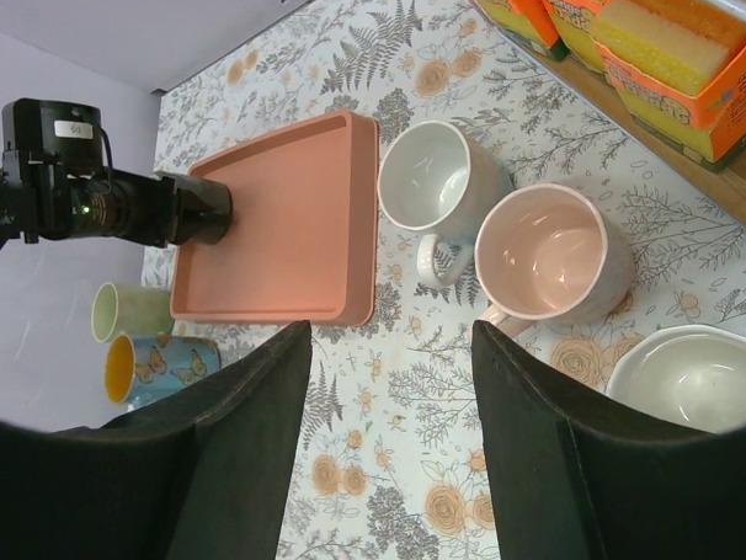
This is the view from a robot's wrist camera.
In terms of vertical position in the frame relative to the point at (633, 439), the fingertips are further up.
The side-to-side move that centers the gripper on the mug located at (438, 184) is 4 centimetres to the right.
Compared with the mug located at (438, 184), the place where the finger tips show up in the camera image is lower.
